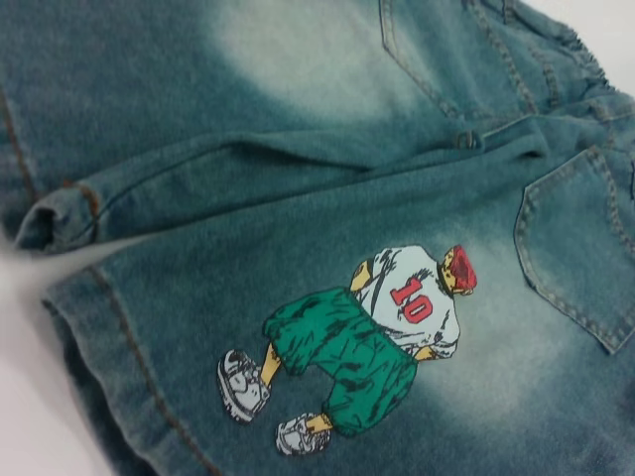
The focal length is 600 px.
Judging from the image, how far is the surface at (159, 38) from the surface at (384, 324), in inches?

6.6 inches

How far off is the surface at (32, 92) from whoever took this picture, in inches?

9.1 inches

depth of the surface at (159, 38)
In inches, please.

11.0 inches

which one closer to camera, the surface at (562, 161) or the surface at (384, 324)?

the surface at (384, 324)

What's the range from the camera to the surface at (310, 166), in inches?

11.1 inches

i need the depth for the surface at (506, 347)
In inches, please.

12.1 inches

